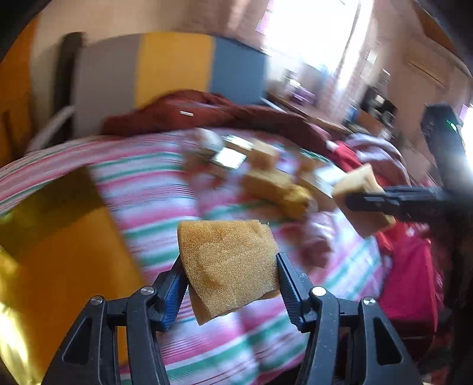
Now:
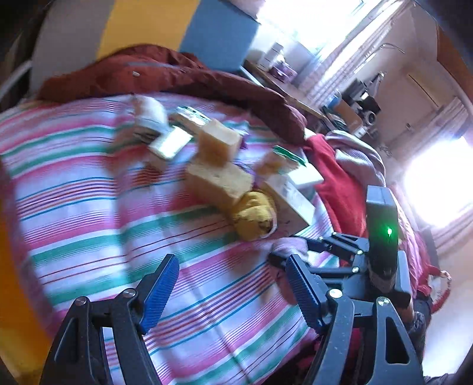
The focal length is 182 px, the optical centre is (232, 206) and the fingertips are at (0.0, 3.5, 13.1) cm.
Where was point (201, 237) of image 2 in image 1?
[262, 219]
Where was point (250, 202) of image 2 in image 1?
[293, 191]
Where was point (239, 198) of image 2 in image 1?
[285, 189]
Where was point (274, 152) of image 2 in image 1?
[304, 155]
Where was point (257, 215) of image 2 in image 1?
[299, 197]
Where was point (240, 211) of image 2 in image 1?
[287, 197]
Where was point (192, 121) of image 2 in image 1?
[239, 145]
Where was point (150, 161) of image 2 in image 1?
[215, 172]
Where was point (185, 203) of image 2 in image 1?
[246, 198]
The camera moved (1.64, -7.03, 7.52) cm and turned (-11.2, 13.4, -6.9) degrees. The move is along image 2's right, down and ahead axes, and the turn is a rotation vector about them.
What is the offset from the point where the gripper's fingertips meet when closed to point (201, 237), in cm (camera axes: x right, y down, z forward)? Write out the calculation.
In image 1: (262, 219)
Lens distortion: small
Without the rotation = (262, 219) rotated by (11.2, -13.4, 6.9) degrees = (220, 184)
Parallax in y = 184 - 237 = -53 px
Pixels from centre = 184 - 206 = -22 px
Depth = (focal length * move down - pixels from centre * move ahead) / parallax = (182 * (-7.03) - (-22) * 7.52) / (-53) = (-1279.46 - (-165.44)) / (-53) = -1114.02 / (-53) = 21.0 cm
Right of the camera = (x - centre x) * depth / focal length = (201 - 232) * 21.0 / 182 = -3.6 cm
Down from the camera = (y - centre y) * depth / focal length = (237 - 206) * 21.0 / 182 = 3.6 cm
Offset = (right, down, depth) - fingertips = (-3.6, 3.6, 21.0) - (0.0, 3.5, 13.1) = (-3.6, 0.1, 7.9) cm
Is that point where the fingertips would close? no
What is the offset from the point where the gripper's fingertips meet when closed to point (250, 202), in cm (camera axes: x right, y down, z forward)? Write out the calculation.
In image 1: (293, 191)
Lens distortion: small
Without the rotation = (293, 191) rotated by (11.2, -13.4, 6.9) degrees = (253, 161)
Parallax in y = 161 - 202 = -41 px
Pixels from centre = 161 - 206 = -45 px
Depth = (focal length * move down - pixels from centre * move ahead) / parallax = (182 * (-7.03) - (-45) * 7.52) / (-41) = (-1279.46 - (-338.4)) / (-41) = -941.06 / (-41) = 23.0 cm
Right of the camera = (x - centre x) * depth / focal length = (250 - 232) * 23.0 / 182 = 2.3 cm
Down from the camera = (y - centre y) * depth / focal length = (202 - 206) * 23.0 / 182 = -0.5 cm
Offset = (right, down, depth) - fingertips = (2.3, -0.5, 23.0) - (0.0, 3.5, 13.1) = (2.3, -4.0, 9.9) cm
Is that point where the fingertips would close? no
